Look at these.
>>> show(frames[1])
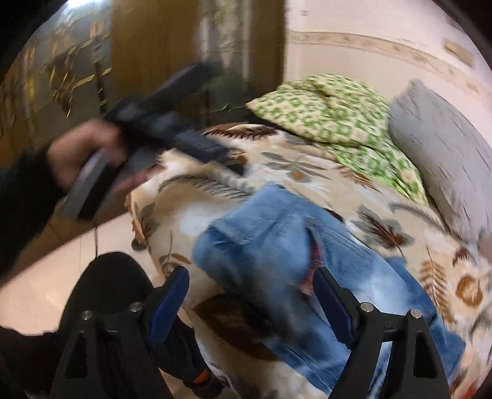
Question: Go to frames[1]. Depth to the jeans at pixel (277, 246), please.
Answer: 202 mm

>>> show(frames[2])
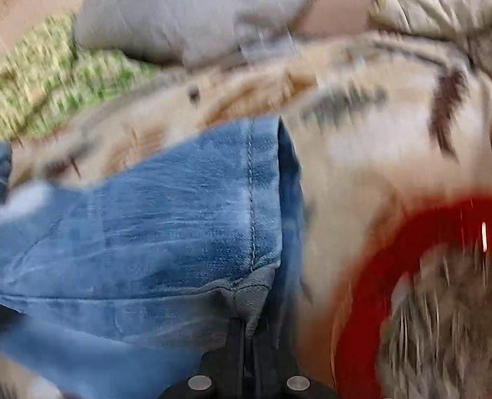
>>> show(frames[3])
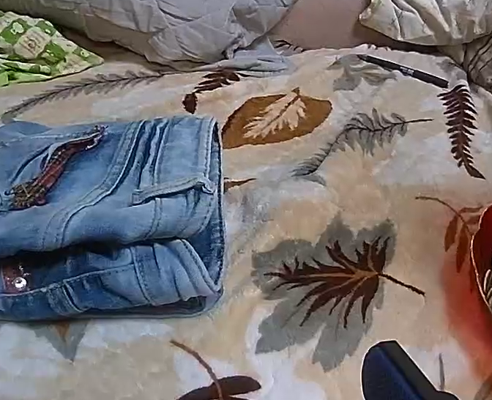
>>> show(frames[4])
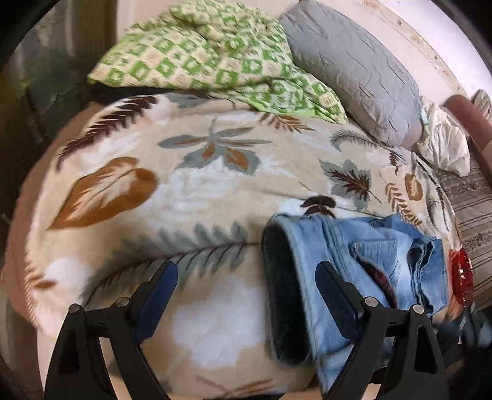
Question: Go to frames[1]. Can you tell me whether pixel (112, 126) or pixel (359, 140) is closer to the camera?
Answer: pixel (112, 126)

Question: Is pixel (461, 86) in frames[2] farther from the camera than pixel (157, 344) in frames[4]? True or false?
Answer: true

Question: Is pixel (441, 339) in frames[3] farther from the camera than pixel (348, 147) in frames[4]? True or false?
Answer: false

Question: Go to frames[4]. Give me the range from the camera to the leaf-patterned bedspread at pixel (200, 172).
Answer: 247 mm

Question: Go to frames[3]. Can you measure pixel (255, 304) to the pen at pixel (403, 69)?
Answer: 519 mm

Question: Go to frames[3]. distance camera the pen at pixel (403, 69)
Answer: 665 mm

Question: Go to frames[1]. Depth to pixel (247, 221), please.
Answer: 221 mm

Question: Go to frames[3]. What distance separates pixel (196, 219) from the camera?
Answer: 273 mm

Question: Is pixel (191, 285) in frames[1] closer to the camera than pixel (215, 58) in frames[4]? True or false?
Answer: true

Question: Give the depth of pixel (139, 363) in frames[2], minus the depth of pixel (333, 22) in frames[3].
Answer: -577 mm

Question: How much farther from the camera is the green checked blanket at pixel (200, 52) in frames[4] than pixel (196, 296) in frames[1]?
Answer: 71 mm

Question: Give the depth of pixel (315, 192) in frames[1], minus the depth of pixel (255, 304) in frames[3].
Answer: 69 mm

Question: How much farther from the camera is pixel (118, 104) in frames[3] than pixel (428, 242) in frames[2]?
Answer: 360 mm

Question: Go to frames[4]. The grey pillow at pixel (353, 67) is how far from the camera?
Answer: 352 mm

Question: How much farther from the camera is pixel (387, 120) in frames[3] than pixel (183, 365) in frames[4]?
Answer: 399 mm

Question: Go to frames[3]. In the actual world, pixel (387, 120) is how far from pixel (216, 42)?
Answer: 252 mm

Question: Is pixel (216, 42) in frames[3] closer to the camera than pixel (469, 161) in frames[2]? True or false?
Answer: false

